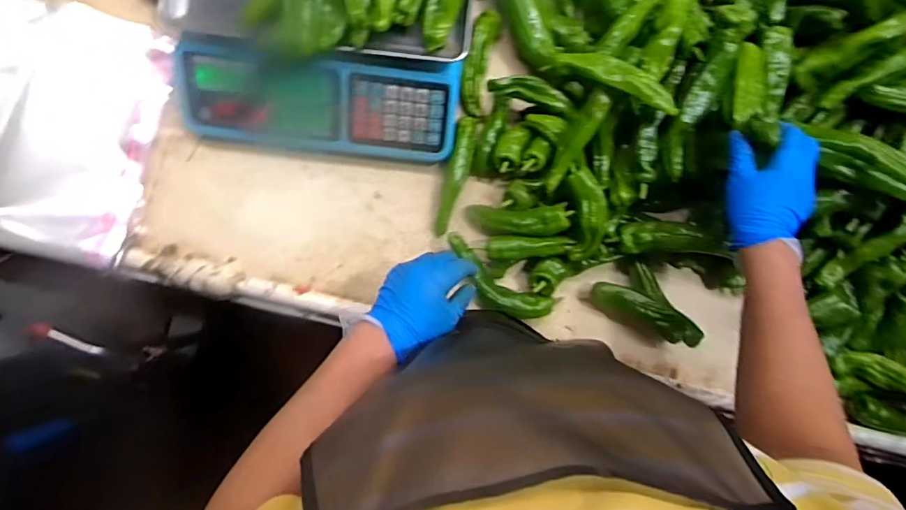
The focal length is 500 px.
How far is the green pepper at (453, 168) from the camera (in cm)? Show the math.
Edges: (473, 117), (437, 236)
Real size ≈ 16.3 cm
Size in pixels = sqrt((473 - 437)^2 + (236 - 117)^2) = 124 px
Depth = focal length * real size / size in pixels = 500 * 16.3 / 124 = 65.7 cm
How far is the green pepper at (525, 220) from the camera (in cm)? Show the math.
Edges: (468, 220), (570, 219)
Real size ≈ 12.9 cm
Size in pixels = sqrt((570 - 468)^2 + (220 - 219)^2) = 102 px
Depth = focal length * real size / size in pixels = 500 * 12.9 / 102 = 63.2 cm
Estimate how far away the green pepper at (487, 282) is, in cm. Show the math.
Edges: (447, 240), (552, 309)
Real size ≈ 16.4 cm
Size in pixels = sqrt((552 - 447)^2 + (309 - 240)^2) = 126 px
Depth = focal length * real size / size in pixels = 500 * 16.4 / 126 = 65.1 cm
